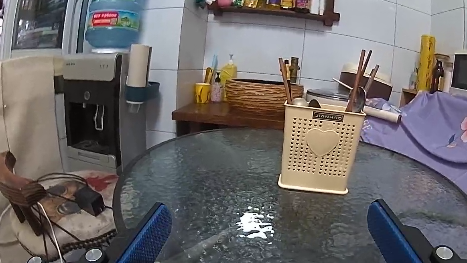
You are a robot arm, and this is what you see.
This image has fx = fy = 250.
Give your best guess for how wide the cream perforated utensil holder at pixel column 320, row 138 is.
Around 5.2 inches
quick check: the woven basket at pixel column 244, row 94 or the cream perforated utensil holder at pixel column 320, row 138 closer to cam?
The cream perforated utensil holder
